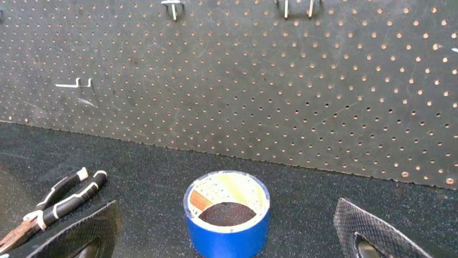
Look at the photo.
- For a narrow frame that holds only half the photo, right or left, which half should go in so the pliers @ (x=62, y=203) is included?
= left
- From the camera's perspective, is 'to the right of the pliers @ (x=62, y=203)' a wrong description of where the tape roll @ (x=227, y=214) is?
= no
